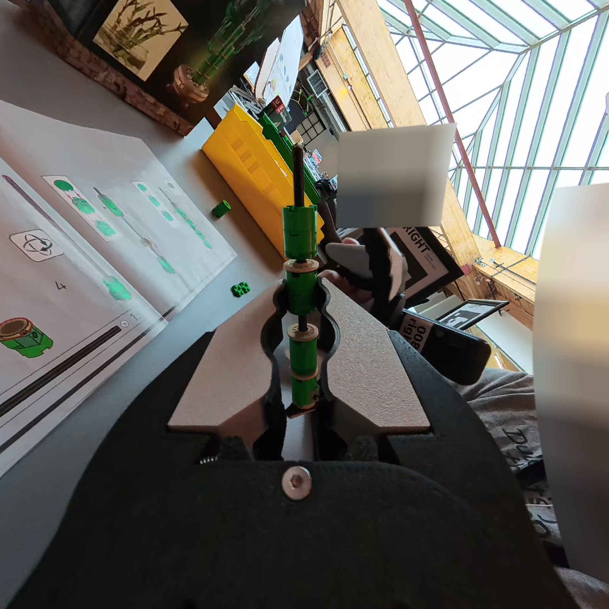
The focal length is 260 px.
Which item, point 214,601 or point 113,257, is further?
point 113,257

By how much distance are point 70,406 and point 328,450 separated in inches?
9.08

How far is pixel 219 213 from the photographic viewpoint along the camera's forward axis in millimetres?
382

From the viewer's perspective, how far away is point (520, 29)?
4.580 metres

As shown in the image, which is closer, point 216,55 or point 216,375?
point 216,375

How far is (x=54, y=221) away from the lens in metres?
0.150

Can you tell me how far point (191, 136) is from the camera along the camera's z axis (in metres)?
0.476

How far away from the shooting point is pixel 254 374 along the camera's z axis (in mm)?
78

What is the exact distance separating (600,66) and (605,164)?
1440mm

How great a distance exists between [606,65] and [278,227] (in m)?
6.662

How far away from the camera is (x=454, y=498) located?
0.048 m

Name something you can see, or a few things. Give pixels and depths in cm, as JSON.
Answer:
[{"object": "yellow bin", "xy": [250, 171], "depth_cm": 48.7}, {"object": "open instruction booklet", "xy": [82, 247], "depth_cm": 15.8}, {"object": "loose green cylinder", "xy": [221, 208], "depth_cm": 37.8}]

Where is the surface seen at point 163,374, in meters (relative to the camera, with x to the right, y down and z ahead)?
(-0.043, 0.021, 0.078)

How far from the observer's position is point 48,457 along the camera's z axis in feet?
0.353

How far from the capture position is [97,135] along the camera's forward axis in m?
0.245

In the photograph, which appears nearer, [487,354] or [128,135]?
[487,354]

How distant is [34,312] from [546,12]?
7488mm

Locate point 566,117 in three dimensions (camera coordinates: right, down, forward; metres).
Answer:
(4.624, -3.311, 4.517)
